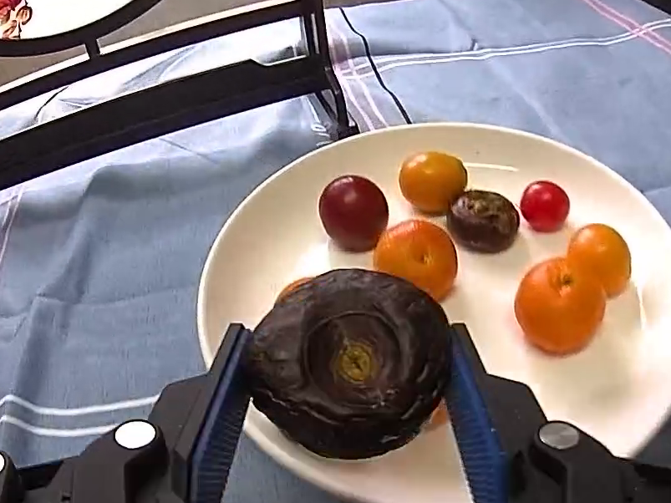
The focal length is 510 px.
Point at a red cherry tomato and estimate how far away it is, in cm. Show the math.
Pixel: (545, 206)
Endpoints: (544, 180), (544, 231)
Size in pixels = 231 - 180 = 51 px
Physical size: about 3.0 cm
Depth = focal length * physical size / size in pixels = 510 * 3.0 / 51 = 30.0 cm
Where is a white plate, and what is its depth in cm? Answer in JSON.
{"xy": [619, 387], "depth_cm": 21.0}
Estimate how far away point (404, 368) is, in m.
0.10
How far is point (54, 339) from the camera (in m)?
0.27
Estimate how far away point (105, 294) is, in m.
0.30
